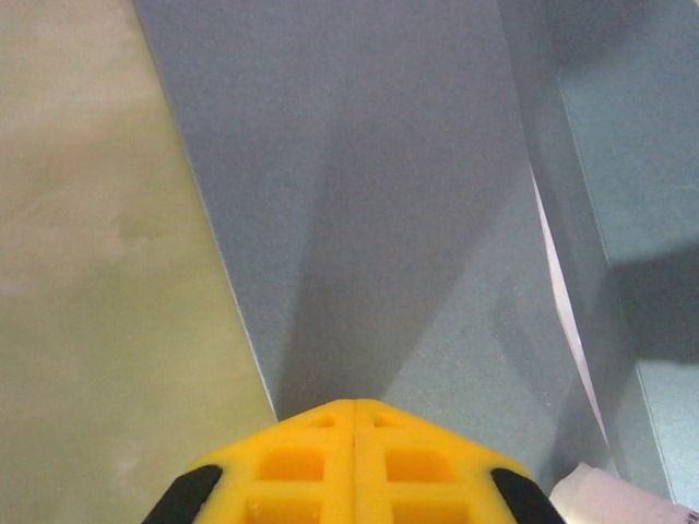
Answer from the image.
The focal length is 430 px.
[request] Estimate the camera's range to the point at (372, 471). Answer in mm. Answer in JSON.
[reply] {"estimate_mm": 63}
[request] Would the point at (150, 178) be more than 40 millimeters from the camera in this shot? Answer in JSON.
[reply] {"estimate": true}
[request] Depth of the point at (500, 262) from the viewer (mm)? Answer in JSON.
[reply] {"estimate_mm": 116}
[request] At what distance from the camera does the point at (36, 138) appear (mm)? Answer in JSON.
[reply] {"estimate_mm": 77}
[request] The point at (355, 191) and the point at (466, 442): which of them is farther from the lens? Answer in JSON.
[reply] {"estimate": "point at (355, 191)"}
